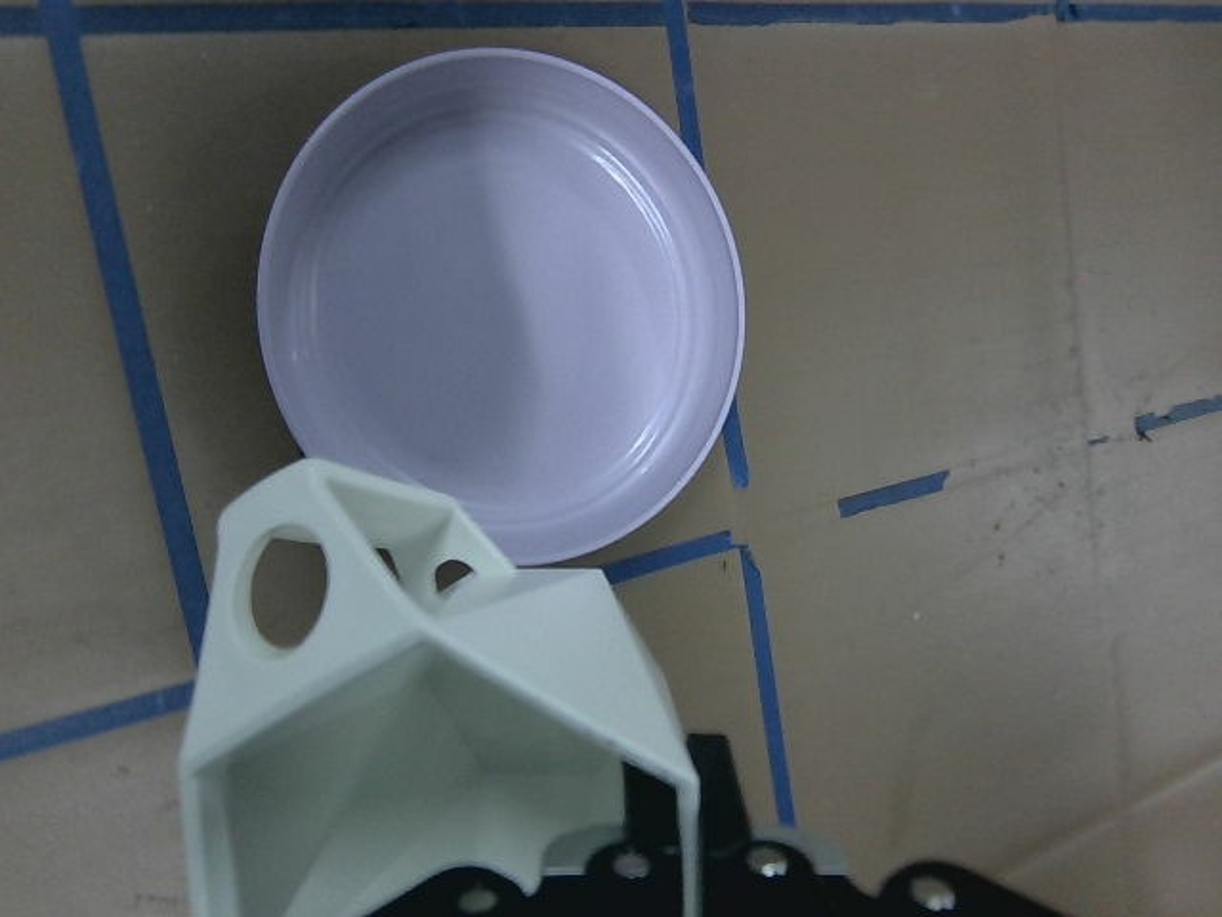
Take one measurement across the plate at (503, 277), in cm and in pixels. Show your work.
True size ≈ 19.0 cm
Edge pixels: (285, 177), (728, 407)
Size in pixels = sqrt((728 - 285)^2 + (407 - 177)^2) = 499 px
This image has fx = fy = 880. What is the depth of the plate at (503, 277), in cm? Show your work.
Depth = focal length * true size / size in pixels = 880 * 19.0 / 499 = 33.5 cm
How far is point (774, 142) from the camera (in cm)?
38.1
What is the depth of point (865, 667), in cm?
41.1
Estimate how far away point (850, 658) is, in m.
0.408
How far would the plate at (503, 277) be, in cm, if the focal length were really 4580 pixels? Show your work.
Depth = focal length * true size / size in pixels = 4580 * 19.0 / 499 = 174.4 cm
